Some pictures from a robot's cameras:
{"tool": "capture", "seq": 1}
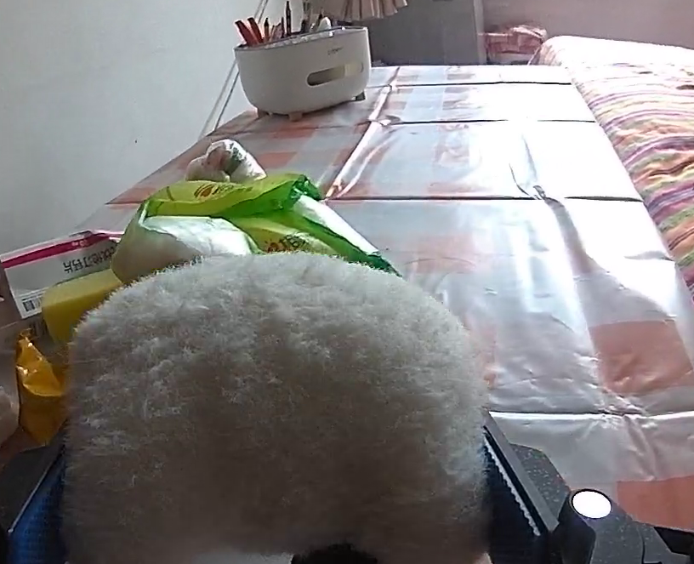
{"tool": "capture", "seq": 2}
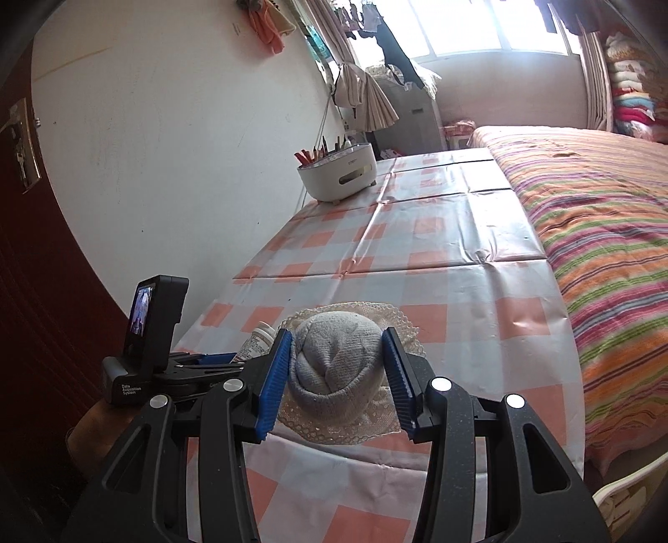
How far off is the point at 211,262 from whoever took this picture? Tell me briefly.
The point at 211,262 sits about 685 millimetres away.

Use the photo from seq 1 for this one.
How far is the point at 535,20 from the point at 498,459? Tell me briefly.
Around 2740 millimetres.

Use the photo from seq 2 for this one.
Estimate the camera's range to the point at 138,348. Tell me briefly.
Roughly 148 millimetres from the viewpoint.

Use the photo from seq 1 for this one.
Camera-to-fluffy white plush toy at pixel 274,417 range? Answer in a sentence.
The fluffy white plush toy at pixel 274,417 sits about 86 millimetres away.

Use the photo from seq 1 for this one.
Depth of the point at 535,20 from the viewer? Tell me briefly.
The camera is 2289 millimetres from the point at 535,20.

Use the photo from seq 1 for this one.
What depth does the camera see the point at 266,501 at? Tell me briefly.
83 millimetres from the camera.

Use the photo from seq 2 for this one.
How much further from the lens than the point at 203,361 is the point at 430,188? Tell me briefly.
Approximately 293 millimetres.

